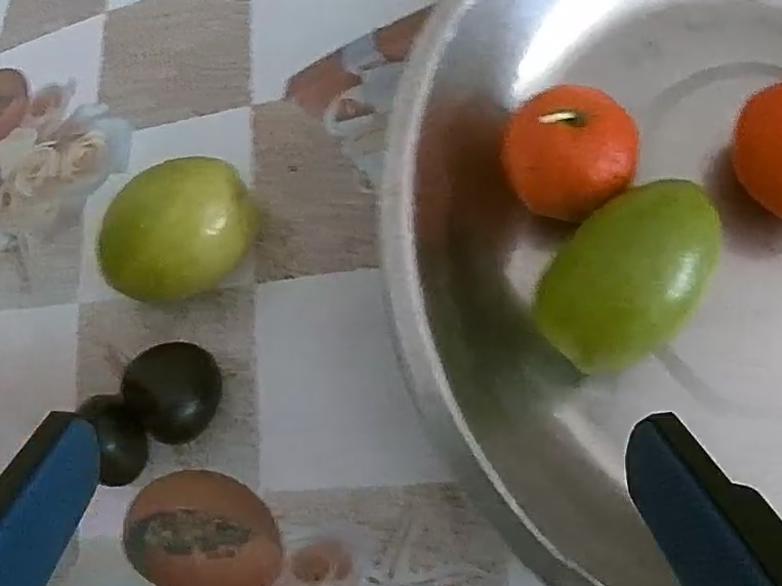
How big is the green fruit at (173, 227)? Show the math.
Real size ≈ 3.8 cm
Edges: (144, 169), (206, 293)
Apparent size = √((206 − 144)² + (293 − 169)²) = 139 px
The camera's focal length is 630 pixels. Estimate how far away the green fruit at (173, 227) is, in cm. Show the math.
Distance = focal length × real size / apparent size = 630 × 3.8 / 139 = 17.2 cm
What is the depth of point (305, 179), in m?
0.190
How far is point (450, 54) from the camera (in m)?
0.159
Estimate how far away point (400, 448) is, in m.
0.159
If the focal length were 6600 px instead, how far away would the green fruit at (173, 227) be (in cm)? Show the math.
Distance = focal length × real size / apparent size = 6600 × 3.8 / 139 = 180.4 cm
